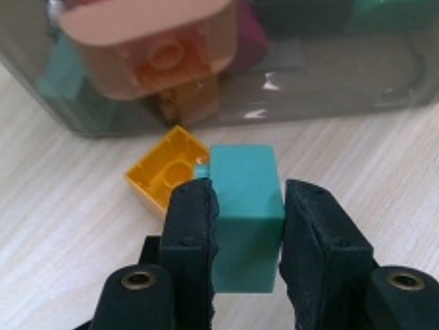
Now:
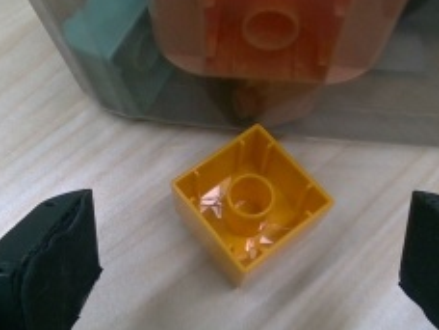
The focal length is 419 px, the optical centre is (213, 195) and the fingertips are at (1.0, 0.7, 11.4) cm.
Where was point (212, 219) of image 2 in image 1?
[158, 196]
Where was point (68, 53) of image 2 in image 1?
[41, 99]
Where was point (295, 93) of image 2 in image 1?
[200, 100]
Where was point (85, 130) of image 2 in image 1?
[64, 150]
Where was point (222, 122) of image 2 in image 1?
[160, 127]
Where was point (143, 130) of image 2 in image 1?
[105, 143]
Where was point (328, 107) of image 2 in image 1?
[234, 104]
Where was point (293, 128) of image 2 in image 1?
[211, 123]
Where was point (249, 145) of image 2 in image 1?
[174, 141]
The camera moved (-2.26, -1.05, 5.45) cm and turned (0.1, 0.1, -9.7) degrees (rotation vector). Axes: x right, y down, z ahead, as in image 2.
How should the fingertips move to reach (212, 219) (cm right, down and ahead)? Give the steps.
Match in image 1: (158, 196)
Lens distortion: small
Corrected for the turn = (158, 196) rotated by (-0.1, -0.1, 9.7) degrees = (158, 187)
Disparity in x = 158 - 212 = -54 px
Pixels from centre = 158 - 213 = -55 px
Depth = (focal length * move right - pixels from centre * move ahead) / disparity = (419 * (-2.26) - (-55) * 5.45) / (-54) = (-946.94 - (-299.75)) / (-54) = -647.19 / (-54) = 12.0 cm
Right of the camera = (x - centre x) * depth / focal length = (212 - 213) * 12.0 / 419 = 0.0 cm
Down from the camera = (y - centre y) * depth / focal length = (219 - 195) * 12.0 / 419 = 0.7 cm
Offset = (right, down, depth) - fingertips = (0.0, 0.7, 12.0) - (1.0, 0.7, 11.4) = (-1.0, 0.0, 0.6) cm
Between the fingers? maybe
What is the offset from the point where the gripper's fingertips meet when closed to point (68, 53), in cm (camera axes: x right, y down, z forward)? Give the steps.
Match in image 1: (41, 99)
Lens distortion: small
Corrected for the turn = (41, 99) rotated by (-0.1, -0.1, 9.7) degrees = (59, 72)
Disparity in y = 72 - 53 = 19 px
Pixels from centre = 72 - 195 = -123 px
Depth = (focal length * move down - pixels from centre * move ahead) / disparity = (419 * (-1.05) - (-123) * 5.45) / 19 = (-439.95 - (-670.35)) / 19 = 230.4 / 19 = 12.1 cm
Right of the camera = (x - centre x) * depth / focal length = (68 - 213) * 12.1 / 419 = -4.2 cm
Down from the camera = (y - centre y) * depth / focal length = (53 - 195) * 12.1 / 419 = -4.1 cm
Offset = (right, down, depth) - fingertips = (-4.2, -4.1, 12.1) - (1.0, 0.7, 11.4) = (-5.2, -4.8, 0.7) cm
Between the fingers? no
